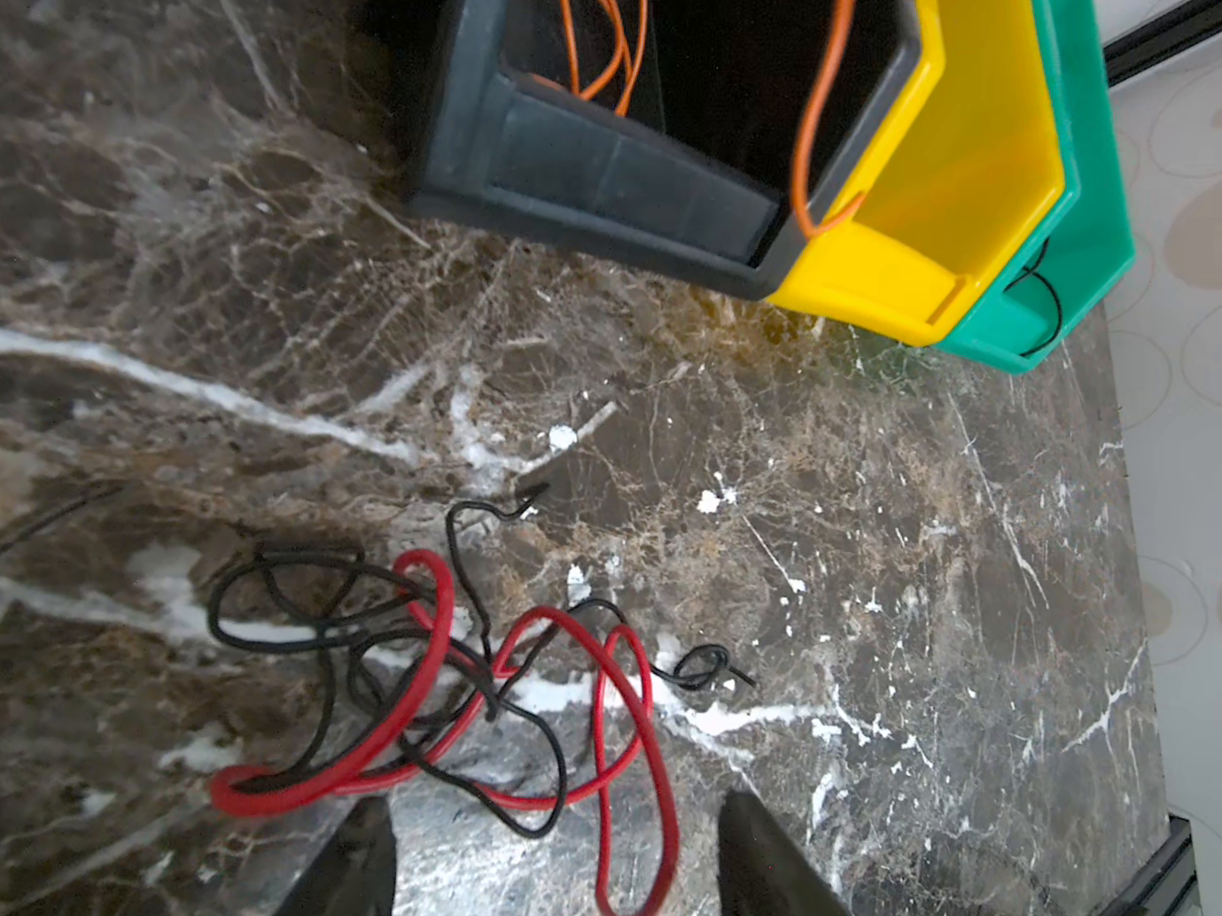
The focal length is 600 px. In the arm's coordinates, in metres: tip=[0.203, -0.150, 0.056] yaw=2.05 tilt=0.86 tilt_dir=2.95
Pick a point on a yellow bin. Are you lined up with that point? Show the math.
Yellow bin: at (901, 269)
Spot straight below the gripper: (418, 770)
Gap right in the picture ≈ 0.160 m
Gap up in the picture ≈ 0.145 m
Picture right, in the arm's axes = (cos(yaw), sin(yaw)) = (cos(2.05), sin(2.05)) = (-0.461, 0.887)
Picture up, in the arm's axes = (-sin(yaw), cos(yaw)) = (-0.887, -0.461)
Move = gap right * picture right + gap up * picture up = 0.160 * (-0.461, 0.887) + 0.145 * (-0.887, -0.461) = (-0.202, 0.075) m
Goal = tip + move = (0.203, -0.150) + (-0.202, 0.075) = (0.001, -0.075) m
Distance to move = sqrt((-0.202)^2 + 0.075^2) = 0.215 m
Lined up (within 0.02 m)? 0.215 >= 0.02, so no
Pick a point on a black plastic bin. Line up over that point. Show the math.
Black plastic bin: at (653, 189)
Spot straight below the gripper: (418, 770)
Gap right in the picture ≈ 0.038 m
Gap up in the picture ≈ 0.127 m
Picture right, in the arm's axes = (cos(yaw), sin(yaw)) = (cos(2.05), sin(2.05)) = (-0.461, 0.887)
Picture up, in the arm's axes = (-sin(yaw), cos(yaw)) = (-0.887, -0.461)
Move = gap right * picture right + gap up * picture up = 0.038 * (-0.461, 0.887) + 0.127 * (-0.887, -0.461) = (-0.130, -0.025) m
Goal = tip + move = (0.203, -0.150) + (-0.130, -0.025) = (0.073, -0.175) m
Distance to move = sqrt((-0.130)^2 + (-0.025)^2) = 0.132 m
Lined up before the move (within 0.02 m)? 0.132 >= 0.02, so no
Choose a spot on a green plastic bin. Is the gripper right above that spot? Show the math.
Green plastic bin: at (1078, 255)
Spot straight below the gripper: (418, 770)
Gap right in the picture ≈ 0.325 m
Gap up in the picture ≈ 0.198 m
Picture right, in the arm's axes = (cos(yaw), sin(yaw)) = (cos(2.05), sin(2.05)) = (-0.461, 0.887)
Picture up, in the arm's axes = (-sin(yaw), cos(yaw)) = (-0.887, -0.461)
Move = gap right * picture right + gap up * picture up = 0.325 * (-0.461, 0.887) + 0.198 * (-0.887, -0.461) = (-0.325, 0.197) m
Goal = tip + move = (0.203, -0.150) + (-0.325, 0.197) = (-0.122, 0.047) m
Distance to move = sqrt((-0.325)^2 + 0.197^2) = 0.380 m
Lined up (within 0.02 m)? 0.380 >= 0.02, so no
